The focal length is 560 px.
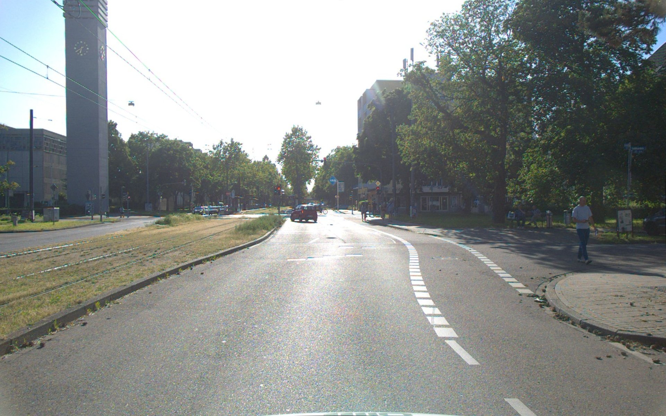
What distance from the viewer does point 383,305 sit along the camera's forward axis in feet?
29.2

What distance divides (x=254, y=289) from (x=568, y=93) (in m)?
28.5

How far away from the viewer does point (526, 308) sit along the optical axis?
28.5 feet

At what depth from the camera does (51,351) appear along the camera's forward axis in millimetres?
5923

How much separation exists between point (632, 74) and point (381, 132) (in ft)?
101

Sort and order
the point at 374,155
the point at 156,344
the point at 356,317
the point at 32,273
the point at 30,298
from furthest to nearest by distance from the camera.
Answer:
the point at 374,155 > the point at 32,273 > the point at 30,298 > the point at 356,317 > the point at 156,344

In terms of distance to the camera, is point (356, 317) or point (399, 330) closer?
point (399, 330)

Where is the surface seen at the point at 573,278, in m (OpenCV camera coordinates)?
(4.81, 1.45, 11.46)

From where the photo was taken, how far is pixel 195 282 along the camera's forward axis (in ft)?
36.7

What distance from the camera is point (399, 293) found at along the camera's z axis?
32.9ft

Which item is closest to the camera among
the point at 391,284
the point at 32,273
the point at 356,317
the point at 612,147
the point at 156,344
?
the point at 156,344

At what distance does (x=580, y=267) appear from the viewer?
13951 millimetres

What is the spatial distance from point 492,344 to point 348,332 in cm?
172

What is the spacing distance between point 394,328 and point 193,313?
2.92 meters

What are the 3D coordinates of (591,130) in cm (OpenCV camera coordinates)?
(1402, -394, 3107)

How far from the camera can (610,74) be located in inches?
1310

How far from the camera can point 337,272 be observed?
13.0 meters

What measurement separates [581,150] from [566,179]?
7.44 ft

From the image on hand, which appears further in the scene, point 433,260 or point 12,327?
point 433,260

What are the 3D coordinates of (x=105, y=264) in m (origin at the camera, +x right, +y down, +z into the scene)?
(-5.82, 1.43, 14.01)

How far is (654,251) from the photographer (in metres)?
17.2

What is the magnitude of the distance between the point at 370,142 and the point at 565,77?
96.2ft
